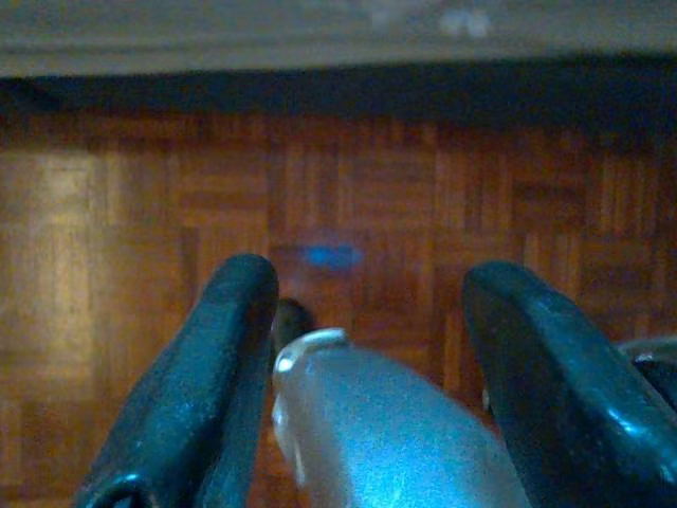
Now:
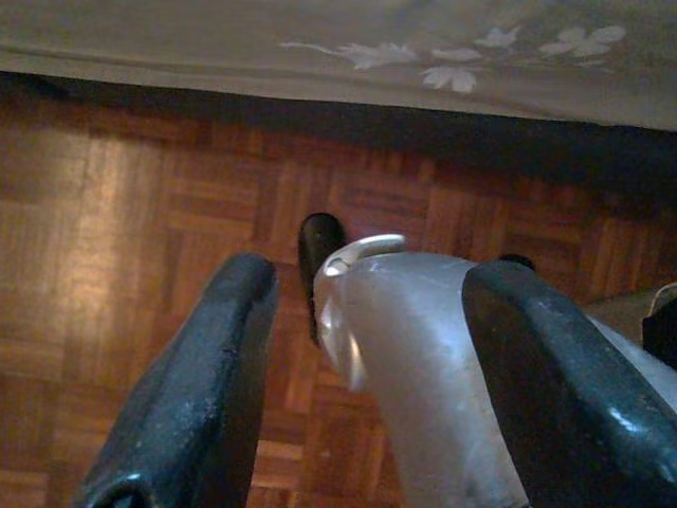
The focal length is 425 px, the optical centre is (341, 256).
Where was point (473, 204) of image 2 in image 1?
[477, 163]
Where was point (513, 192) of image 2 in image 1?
[514, 145]
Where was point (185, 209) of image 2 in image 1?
[195, 206]
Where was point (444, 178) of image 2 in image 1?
[446, 141]
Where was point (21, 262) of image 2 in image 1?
[35, 284]
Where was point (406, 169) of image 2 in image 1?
[409, 137]
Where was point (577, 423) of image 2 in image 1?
on the gripper
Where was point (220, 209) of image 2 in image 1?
[230, 201]
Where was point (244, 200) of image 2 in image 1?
[253, 189]
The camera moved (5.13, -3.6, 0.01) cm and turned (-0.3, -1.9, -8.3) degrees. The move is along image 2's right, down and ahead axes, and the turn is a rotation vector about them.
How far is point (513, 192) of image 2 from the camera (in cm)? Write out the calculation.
In image 1: (514, 145)
Lens distortion: small
Corrected for the turn = (514, 145) rotated by (0.3, 1.9, 8.3) degrees = (546, 169)
Shift in x = 546 - 513 = 33 px
Pixels from centre = 546 - 341 = 205 px
Depth = (focal length * move right - pixels from centre * move ahead) / shift = (425 * 5.13 - 205 * 0.01) / 33 = (2180.25 - 2.05) / 33 = 2178.2 / 33 = 66.0 cm
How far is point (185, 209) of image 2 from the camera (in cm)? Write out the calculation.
In image 1: (195, 206)
Lens distortion: small
Corrected for the turn = (195, 206) rotated by (0.3, 1.9, 8.3) degrees = (219, 185)
Shift in x = 219 - 185 = 34 px
Pixels from centre = 219 - 341 = -122 px
Depth = (focal length * move right - pixels from centre * move ahead) / shift = (425 * 5.13 - (-122) * 0.01) / 34 = (2180.25 - (-1.22)) / 34 = 2181.47 / 34 = 64.2 cm
